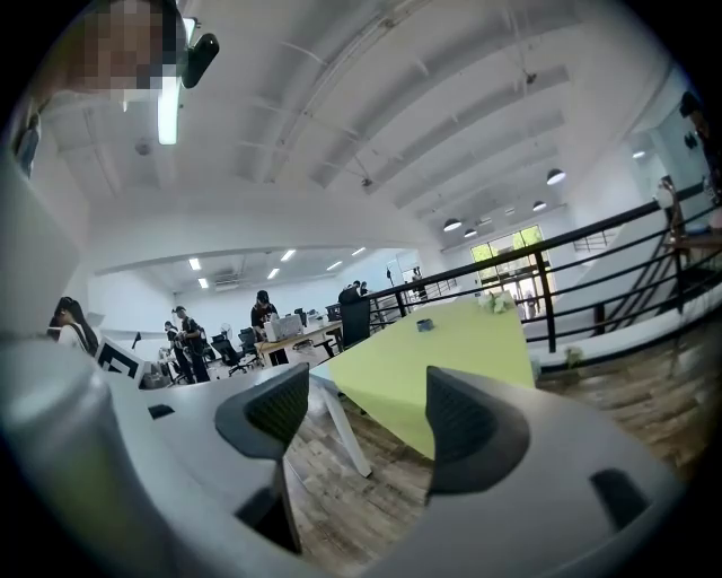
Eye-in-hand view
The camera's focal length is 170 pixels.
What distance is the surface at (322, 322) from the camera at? 245.6 cm
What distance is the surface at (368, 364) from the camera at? 63.8 cm
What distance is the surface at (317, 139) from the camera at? 223.4 cm
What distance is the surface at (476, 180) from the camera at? 412.8 cm
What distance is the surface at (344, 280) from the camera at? 631.5 cm
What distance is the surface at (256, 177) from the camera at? 236.3 cm
